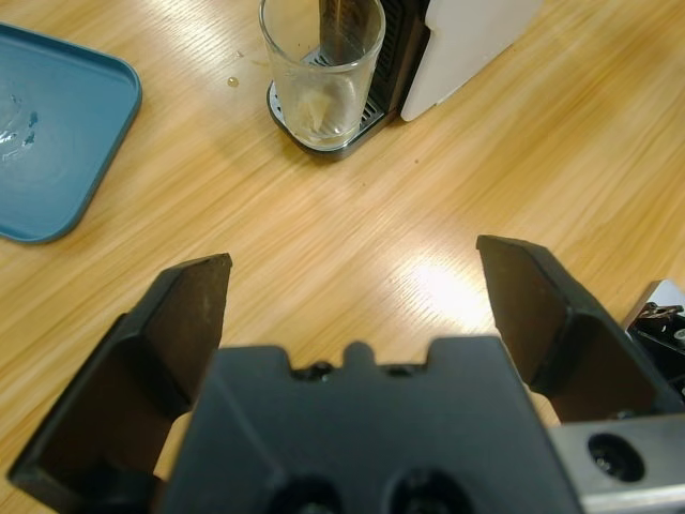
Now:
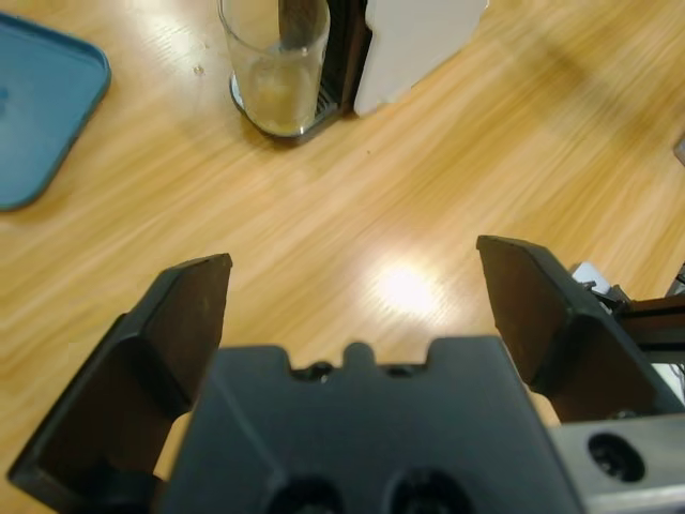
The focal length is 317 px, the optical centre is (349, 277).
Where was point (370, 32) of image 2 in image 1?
[429, 31]
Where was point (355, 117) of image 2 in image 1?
[402, 124]
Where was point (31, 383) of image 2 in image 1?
hidden
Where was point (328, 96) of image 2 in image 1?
[373, 104]
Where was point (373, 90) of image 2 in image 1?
[423, 93]
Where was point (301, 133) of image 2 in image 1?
[344, 146]
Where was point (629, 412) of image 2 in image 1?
on the gripper
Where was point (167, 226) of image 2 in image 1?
[206, 254]
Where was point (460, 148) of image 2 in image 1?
[520, 151]
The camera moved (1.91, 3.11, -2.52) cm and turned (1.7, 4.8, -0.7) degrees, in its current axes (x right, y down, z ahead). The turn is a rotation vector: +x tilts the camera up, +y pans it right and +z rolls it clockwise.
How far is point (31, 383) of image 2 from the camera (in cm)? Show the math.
Same point in image 1: hidden, so can't triangulate
Depth by eye ≈ 23.2 cm
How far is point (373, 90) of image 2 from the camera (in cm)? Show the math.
Same point in image 1: (423, 93)
Lens distortion: small
Without the rotation = (423, 93) rotated by (-1.7, -4.8, 0.7) degrees = (397, 109)
Disparity in x = 397 - 373 = 24 px
Pixels from centre = 397 - 349 = 48 px
Depth = (focal length · move right - pixels from centre · move ahead) / disparity = (317 · 1.91 - 48 · (-2.52)) / 24 = (605.47 - (-120.96)) / 24 = 726.43 / 24 = 30.3 cm
